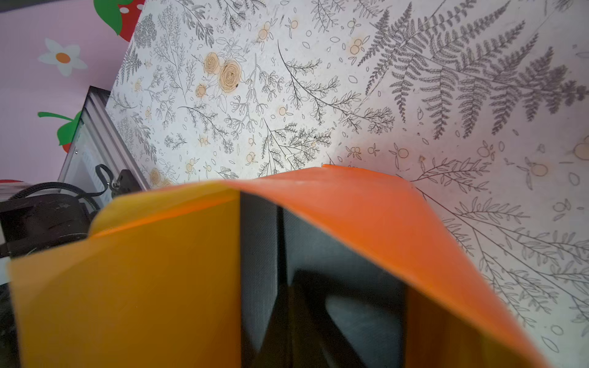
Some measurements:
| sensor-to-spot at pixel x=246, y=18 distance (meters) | 0.265 |
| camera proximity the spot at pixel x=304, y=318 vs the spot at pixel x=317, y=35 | spot at pixel x=304, y=318 |
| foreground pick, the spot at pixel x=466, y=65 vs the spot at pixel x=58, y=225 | spot at pixel x=466, y=65 |
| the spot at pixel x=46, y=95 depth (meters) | 0.414 |
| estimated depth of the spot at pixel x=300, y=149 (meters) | 0.235 |
